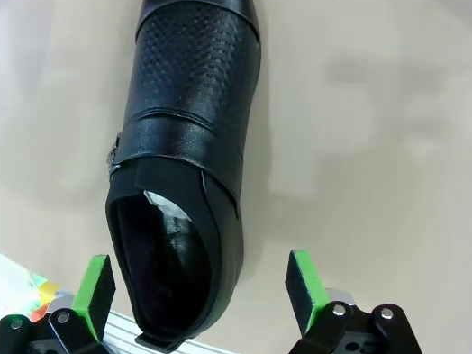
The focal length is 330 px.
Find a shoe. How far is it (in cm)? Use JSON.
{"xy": [188, 106], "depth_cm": 16.2}
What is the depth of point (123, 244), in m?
0.177
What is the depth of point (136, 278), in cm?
17.9
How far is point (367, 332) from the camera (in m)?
0.082
